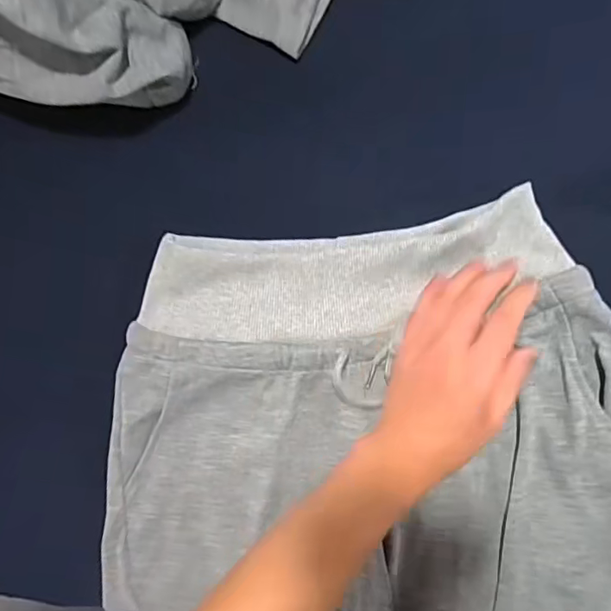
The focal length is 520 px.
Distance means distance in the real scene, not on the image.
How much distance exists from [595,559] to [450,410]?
17.9cm

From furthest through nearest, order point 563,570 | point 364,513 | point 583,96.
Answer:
1. point 583,96
2. point 563,570
3. point 364,513

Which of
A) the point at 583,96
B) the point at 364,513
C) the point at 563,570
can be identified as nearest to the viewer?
the point at 364,513

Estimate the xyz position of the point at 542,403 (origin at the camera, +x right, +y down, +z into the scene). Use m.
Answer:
(0.180, 0.076, 0.384)

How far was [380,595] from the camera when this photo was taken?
0.401 meters

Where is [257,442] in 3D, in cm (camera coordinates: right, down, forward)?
(-3.9, 11.3, 41.6)

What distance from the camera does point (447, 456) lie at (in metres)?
0.334

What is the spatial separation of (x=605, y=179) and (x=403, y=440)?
1.024 feet

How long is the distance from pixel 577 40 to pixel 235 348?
1.299 feet

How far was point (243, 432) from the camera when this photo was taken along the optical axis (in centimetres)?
42.0

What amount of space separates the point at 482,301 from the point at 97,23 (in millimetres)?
323

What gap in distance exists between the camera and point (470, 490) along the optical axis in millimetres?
393

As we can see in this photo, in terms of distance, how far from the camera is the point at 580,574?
0.376 meters

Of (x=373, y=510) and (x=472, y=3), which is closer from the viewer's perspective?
(x=373, y=510)

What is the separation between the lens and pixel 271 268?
42.9cm

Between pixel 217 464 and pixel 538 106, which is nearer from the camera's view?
pixel 217 464

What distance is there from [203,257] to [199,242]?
25mm

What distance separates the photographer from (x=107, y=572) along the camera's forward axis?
16.81 inches

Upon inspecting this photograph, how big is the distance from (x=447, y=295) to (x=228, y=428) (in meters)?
0.204

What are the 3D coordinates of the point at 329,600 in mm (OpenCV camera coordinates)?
(15, 186, 308)

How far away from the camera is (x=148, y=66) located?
40.7 centimetres

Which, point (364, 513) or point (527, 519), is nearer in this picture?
point (364, 513)

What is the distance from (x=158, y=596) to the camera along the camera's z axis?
0.425m
